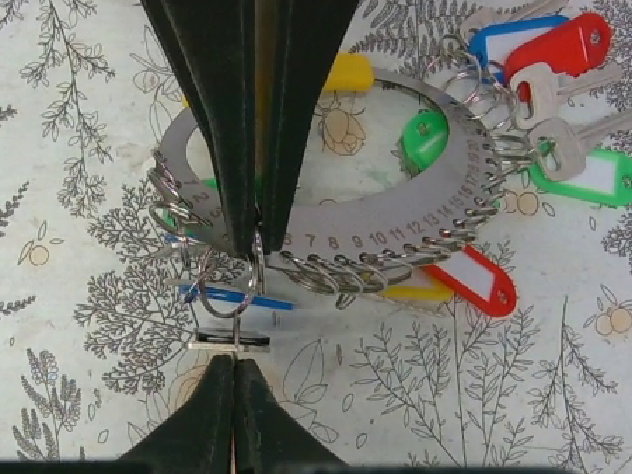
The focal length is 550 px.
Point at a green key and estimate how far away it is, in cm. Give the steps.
Position in the image: (611, 181)
Edge pixels: (581, 198), (591, 151)
Apparent size = sqrt((591 - 581)**2 + (198 - 151)**2) = 48 px
True size ~ 2.0 cm
Distance from the camera = focal length * true size / apparent size = 550 * 2.0 / 48 = 22.9 cm
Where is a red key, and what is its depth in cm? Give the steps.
Position in the image: (573, 48)
Edge pixels: (548, 32), (569, 73)
Apparent size = sqrt((569 - 548)**2 + (73 - 32)**2) = 46 px
True size ~ 1.8 cm
Distance from the camera = focal length * true size / apparent size = 550 * 1.8 / 46 = 21.5 cm
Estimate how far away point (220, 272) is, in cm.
19.7
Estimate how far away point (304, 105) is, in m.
0.107
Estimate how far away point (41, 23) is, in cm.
20.7
